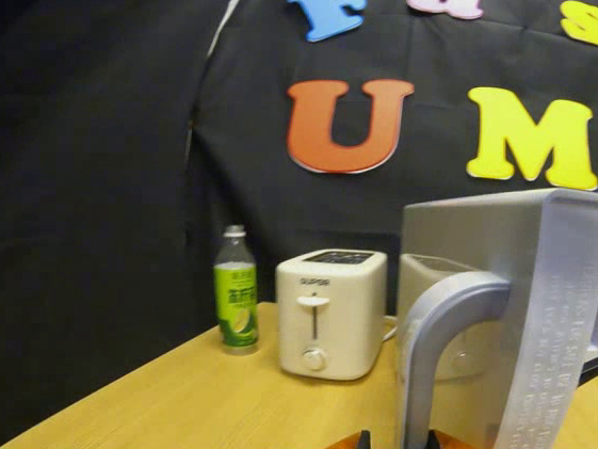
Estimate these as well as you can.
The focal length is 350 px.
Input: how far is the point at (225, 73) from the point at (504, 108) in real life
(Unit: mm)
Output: Somewhere around 735 mm.
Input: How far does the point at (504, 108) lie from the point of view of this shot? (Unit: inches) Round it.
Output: It's about 27 in away.
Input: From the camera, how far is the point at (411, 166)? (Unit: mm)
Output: It's about 741 mm away.
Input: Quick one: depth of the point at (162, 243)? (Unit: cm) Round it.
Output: Estimated at 79 cm.
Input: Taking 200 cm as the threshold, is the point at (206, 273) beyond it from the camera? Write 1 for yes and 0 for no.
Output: 0
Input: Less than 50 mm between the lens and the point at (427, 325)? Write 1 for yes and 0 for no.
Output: 0
